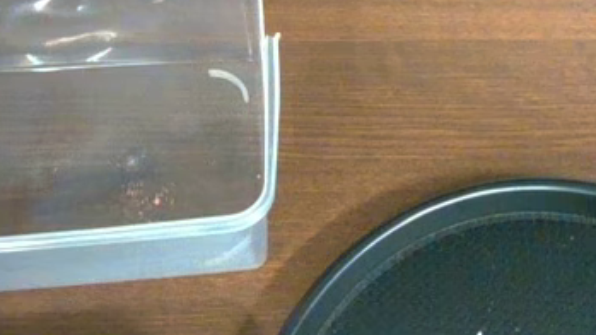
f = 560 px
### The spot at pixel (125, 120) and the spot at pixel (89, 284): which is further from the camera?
the spot at pixel (125, 120)

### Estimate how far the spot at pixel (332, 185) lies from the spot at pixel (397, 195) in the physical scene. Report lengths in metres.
around 0.043 m

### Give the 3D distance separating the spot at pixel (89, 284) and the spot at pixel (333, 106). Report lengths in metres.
around 0.196 m

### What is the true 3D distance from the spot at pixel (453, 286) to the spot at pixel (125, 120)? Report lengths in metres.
around 0.246 m

